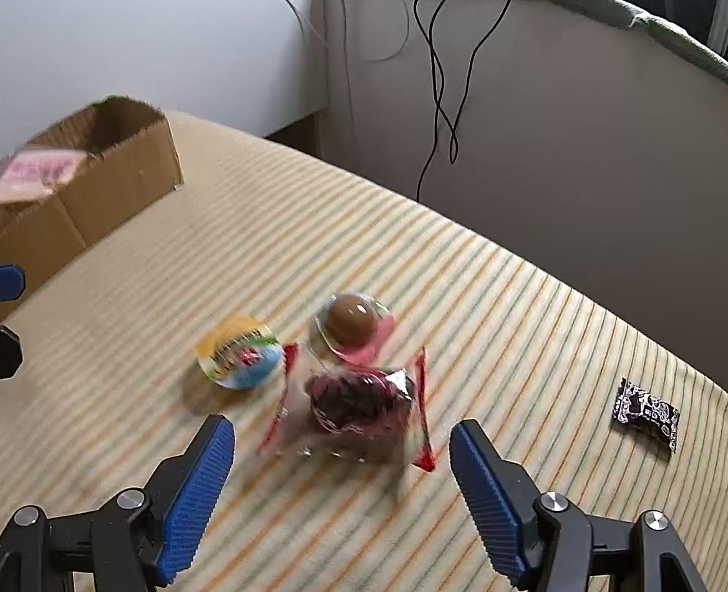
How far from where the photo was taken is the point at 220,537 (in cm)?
13.4

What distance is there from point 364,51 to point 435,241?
0.467 metres

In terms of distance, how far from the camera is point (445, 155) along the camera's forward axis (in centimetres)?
57.7

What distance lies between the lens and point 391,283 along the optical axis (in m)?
0.227

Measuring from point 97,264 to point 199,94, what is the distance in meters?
0.340

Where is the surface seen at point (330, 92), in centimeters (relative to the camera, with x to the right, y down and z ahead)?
(-5.4, -37.5, 63.2)

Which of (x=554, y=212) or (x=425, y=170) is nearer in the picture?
(x=554, y=212)

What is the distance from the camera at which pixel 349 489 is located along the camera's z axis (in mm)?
153

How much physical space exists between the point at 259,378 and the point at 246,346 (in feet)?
0.056

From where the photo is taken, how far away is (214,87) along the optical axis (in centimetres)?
46.0

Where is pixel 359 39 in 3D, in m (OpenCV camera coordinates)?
(0.000, -0.418, 0.525)

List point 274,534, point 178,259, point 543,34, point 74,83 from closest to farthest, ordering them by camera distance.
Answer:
1. point 274,534
2. point 178,259
3. point 74,83
4. point 543,34

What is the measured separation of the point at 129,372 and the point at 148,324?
33 millimetres

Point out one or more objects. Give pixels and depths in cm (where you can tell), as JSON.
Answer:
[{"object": "dark red wrapped snack", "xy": [359, 408], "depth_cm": 14.6}, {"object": "small dark packet", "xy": [645, 413], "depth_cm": 16.4}, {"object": "clear pack", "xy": [352, 321]}, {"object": "yellow jelly cup", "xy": [239, 360], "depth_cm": 17.2}, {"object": "box", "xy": [87, 210], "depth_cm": 21.9}]

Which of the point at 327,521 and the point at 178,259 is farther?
the point at 178,259

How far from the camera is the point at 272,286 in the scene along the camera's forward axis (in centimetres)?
22.1

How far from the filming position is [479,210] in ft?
1.961

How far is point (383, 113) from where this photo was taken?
1.971 ft
